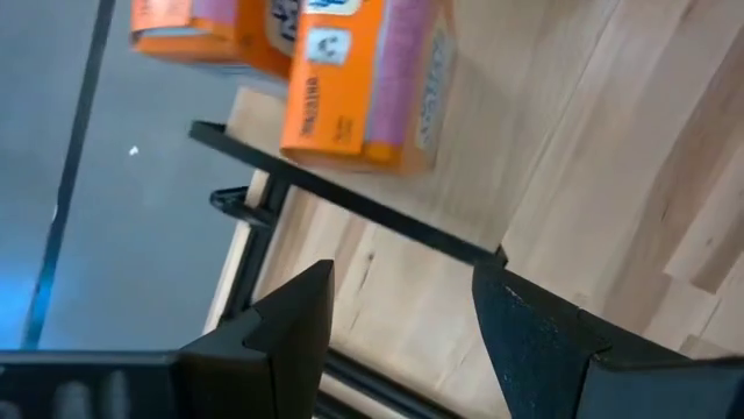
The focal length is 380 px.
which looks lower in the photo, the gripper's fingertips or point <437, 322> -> point <437, 322>
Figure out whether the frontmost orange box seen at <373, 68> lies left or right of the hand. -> left
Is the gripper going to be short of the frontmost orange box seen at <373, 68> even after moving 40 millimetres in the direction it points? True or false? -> false
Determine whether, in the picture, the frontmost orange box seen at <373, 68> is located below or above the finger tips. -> above
